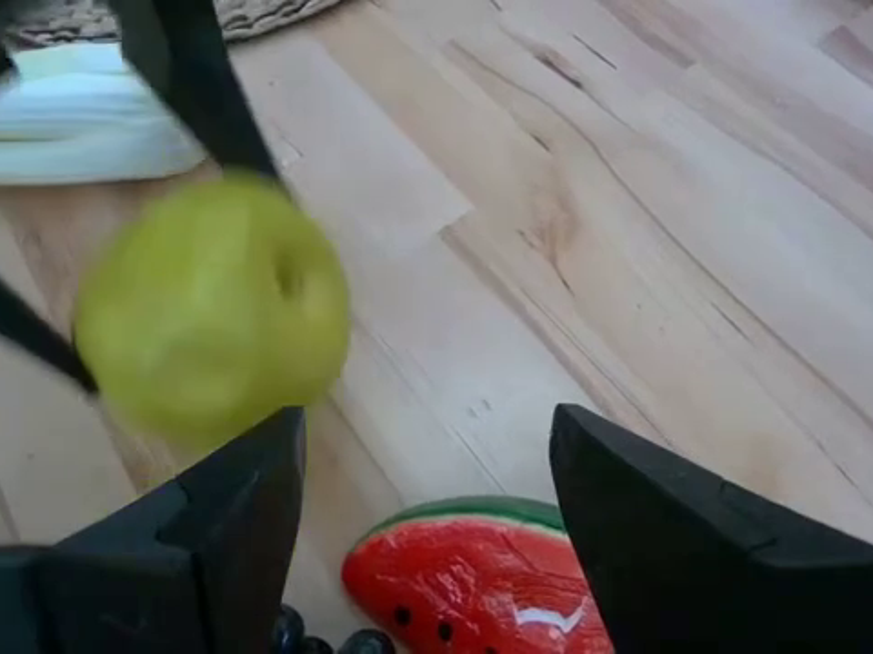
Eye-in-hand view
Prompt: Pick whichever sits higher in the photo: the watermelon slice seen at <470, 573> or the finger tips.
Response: the finger tips

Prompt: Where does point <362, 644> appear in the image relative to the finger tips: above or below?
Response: below

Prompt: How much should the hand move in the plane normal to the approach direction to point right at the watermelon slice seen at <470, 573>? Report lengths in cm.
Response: 1.6 to the right, 7.1 down

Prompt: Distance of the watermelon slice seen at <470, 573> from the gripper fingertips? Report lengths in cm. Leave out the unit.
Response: 8.3

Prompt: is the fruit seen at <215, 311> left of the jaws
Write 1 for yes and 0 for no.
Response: 1

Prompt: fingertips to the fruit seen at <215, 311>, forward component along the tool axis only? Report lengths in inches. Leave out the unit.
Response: 1.5

